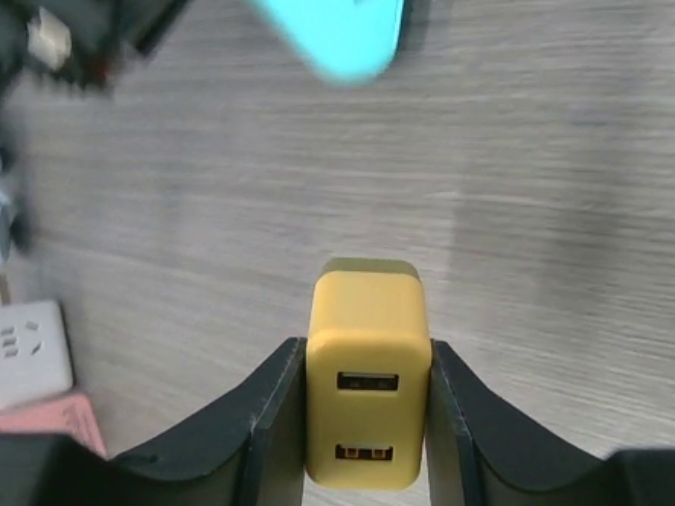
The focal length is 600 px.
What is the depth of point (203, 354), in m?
0.31
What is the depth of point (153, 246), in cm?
31.7
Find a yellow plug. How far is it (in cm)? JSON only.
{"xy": [367, 357], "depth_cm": 12.2}
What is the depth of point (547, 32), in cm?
20.0
